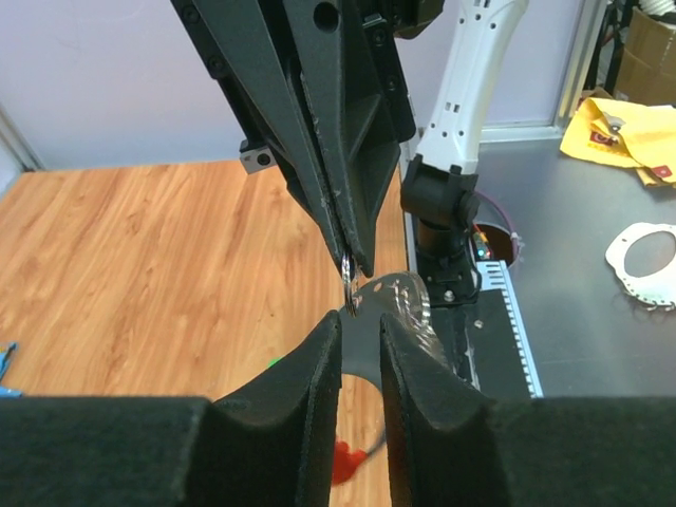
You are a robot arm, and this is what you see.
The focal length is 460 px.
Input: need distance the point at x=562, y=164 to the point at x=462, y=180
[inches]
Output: 13.3 inches
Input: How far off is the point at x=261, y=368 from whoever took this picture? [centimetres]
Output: 53.9 centimetres
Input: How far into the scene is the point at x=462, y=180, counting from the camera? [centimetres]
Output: 50.1 centimetres
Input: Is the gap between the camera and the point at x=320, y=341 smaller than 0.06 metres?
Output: no
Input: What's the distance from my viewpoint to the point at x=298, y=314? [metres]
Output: 0.587 metres
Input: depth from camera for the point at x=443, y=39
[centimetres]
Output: 72.7 centimetres
